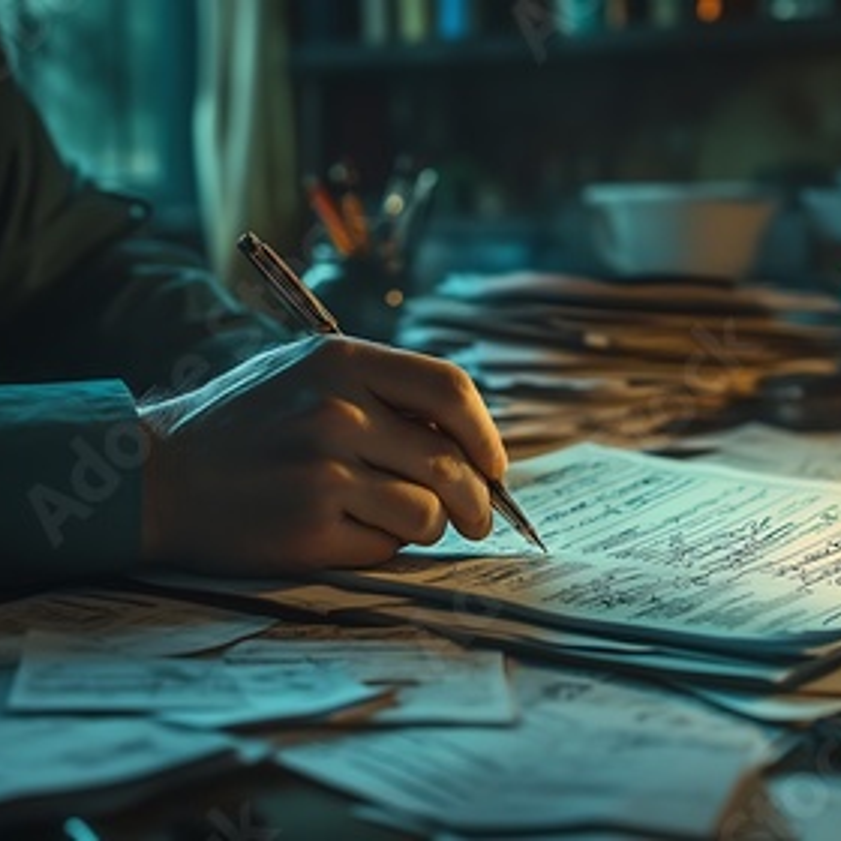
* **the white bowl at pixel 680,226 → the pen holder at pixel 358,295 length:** 0.41 metres
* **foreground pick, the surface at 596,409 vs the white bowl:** The surface at 596,409
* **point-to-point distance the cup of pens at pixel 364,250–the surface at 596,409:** 0.25 metres
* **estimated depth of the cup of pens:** 1.82 metres
